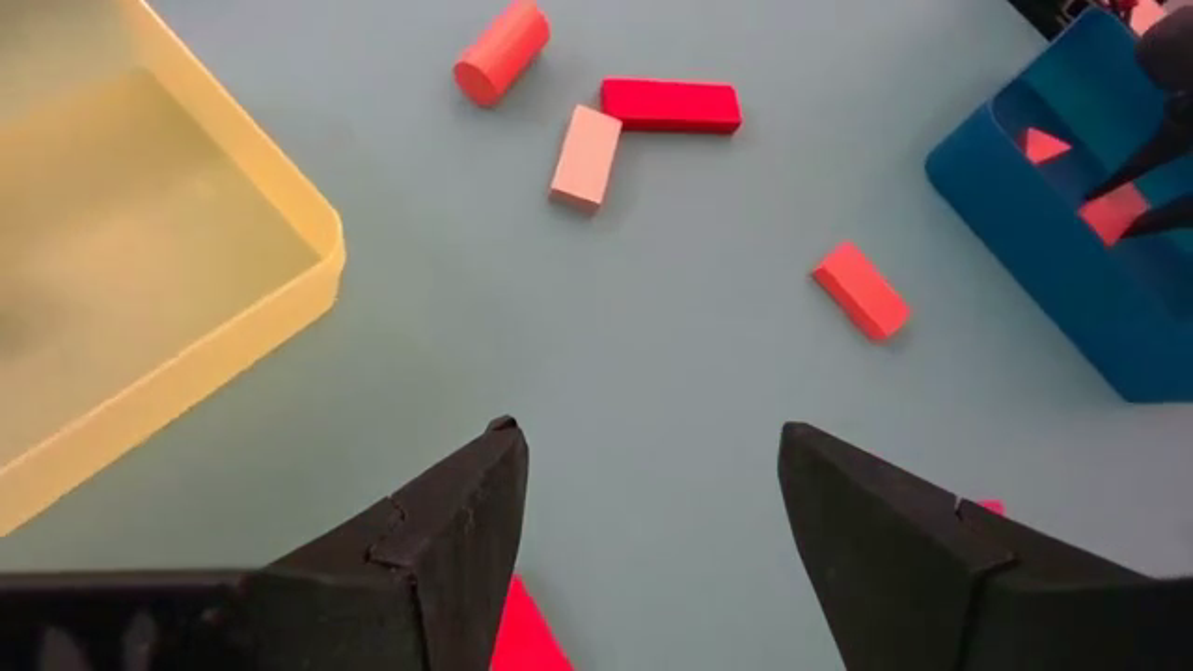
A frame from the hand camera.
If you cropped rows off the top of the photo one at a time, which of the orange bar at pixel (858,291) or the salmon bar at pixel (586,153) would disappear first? the salmon bar
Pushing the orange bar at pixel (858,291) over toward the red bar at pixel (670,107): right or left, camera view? left
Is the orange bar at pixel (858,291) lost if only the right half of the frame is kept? no
